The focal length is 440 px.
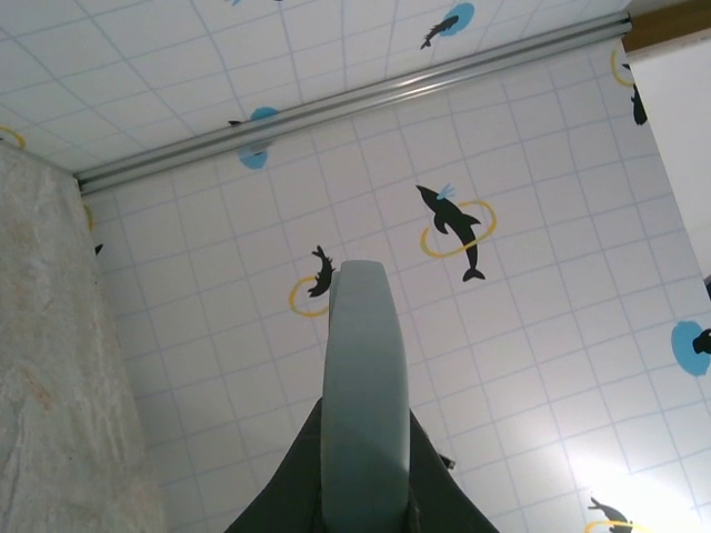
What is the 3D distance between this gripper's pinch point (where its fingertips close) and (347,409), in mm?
33

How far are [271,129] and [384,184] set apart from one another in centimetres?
20.8

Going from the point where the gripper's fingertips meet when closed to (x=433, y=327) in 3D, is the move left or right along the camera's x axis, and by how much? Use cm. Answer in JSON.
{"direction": "right", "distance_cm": 13.1}

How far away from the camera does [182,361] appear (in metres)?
0.712

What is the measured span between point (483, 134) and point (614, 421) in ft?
1.738

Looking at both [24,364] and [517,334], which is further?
[517,334]

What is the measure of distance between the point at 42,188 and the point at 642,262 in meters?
0.926

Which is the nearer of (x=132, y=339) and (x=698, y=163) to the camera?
(x=132, y=339)

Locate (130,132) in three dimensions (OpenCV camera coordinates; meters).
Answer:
(-0.328, -0.199, 0.633)

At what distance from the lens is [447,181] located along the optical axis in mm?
739

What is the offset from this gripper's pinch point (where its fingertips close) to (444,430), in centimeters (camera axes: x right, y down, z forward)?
(14.8, 23.3, 61.9)

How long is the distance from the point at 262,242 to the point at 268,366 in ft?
0.674

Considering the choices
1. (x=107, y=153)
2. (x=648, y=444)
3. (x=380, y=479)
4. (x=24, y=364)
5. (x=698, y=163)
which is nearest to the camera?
(x=380, y=479)

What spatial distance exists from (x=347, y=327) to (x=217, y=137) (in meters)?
0.708

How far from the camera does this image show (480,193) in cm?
73.9

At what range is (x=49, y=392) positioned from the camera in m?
0.474

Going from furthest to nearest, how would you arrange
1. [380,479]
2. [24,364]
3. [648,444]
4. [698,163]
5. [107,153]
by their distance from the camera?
[698,163] → [648,444] → [107,153] → [24,364] → [380,479]

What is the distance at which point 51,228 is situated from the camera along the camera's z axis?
22.23 inches

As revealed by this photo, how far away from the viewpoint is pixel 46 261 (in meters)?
0.535

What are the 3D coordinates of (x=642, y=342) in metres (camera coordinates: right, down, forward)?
(0.487, 0.125, 0.728)

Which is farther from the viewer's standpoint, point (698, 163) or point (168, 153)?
point (698, 163)

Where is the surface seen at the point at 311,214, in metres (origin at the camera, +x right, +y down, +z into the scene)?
(-0.072, -0.090, 0.732)

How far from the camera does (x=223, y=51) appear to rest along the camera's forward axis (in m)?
0.524

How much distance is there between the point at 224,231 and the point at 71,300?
24.8 cm

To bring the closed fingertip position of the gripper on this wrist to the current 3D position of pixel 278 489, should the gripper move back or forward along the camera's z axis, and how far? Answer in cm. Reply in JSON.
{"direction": "back", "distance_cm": 3.6}

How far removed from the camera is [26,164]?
1.815 feet

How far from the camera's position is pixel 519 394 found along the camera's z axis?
0.720 meters
